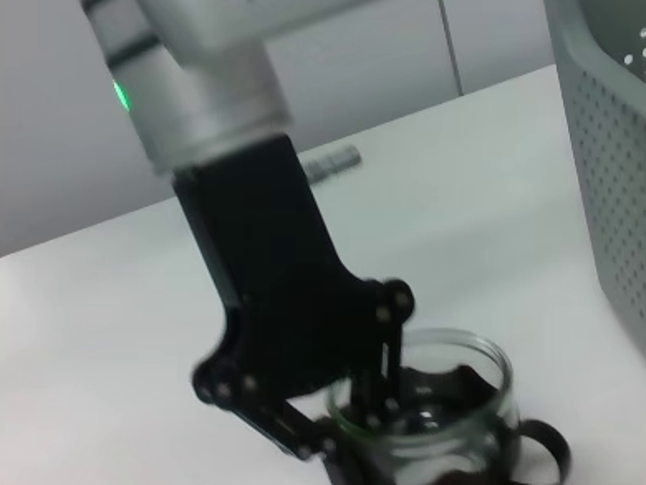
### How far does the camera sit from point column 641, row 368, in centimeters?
That's 45.0 centimeters.

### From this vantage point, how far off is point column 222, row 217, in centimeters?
33.4 centimeters, roughly.

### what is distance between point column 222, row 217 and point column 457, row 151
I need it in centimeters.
Looks like 37.0 centimeters.

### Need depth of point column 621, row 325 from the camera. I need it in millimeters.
Approximately 478 millimeters.

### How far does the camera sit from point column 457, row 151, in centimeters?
That's 67.8 centimeters.

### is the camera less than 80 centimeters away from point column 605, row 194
Yes

